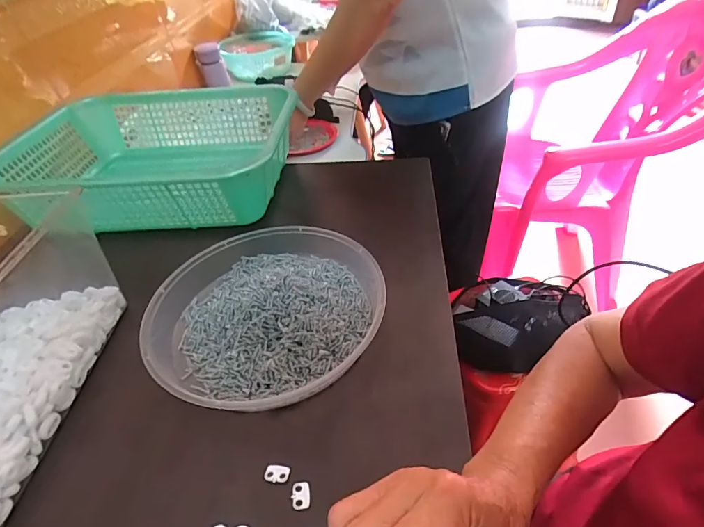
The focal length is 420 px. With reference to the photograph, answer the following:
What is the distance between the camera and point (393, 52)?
0.813 meters

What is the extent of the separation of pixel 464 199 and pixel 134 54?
1.147 m

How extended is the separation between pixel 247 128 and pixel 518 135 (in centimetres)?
101.0

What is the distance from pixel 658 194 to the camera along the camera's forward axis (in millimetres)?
1573

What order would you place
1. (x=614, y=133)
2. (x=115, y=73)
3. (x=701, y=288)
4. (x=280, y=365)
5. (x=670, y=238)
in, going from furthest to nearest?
(x=670, y=238)
(x=115, y=73)
(x=614, y=133)
(x=280, y=365)
(x=701, y=288)

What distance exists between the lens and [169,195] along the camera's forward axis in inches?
21.30

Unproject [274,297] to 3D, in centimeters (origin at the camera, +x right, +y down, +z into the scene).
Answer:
(-7.5, 3.4, 42.3)

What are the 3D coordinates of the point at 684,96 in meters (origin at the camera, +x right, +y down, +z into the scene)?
(0.875, -0.438, 1.034)

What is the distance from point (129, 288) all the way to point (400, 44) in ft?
2.078

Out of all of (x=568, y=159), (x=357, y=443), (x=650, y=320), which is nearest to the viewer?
(x=650, y=320)

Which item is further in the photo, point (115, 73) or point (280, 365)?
point (115, 73)

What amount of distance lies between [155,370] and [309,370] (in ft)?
0.429

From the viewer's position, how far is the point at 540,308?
0.716 m

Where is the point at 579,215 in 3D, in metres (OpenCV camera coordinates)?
(0.637, -0.133, 1.128)

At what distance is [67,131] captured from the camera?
0.718m

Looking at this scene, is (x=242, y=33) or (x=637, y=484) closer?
(x=637, y=484)

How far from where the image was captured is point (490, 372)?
71.3 cm

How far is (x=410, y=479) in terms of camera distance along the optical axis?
0.791 feet

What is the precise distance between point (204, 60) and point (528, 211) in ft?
3.257

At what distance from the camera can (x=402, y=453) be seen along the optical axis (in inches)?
13.20

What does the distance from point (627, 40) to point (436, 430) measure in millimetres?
1500

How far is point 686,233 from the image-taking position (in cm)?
161.0

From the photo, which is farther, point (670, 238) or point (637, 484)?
point (670, 238)
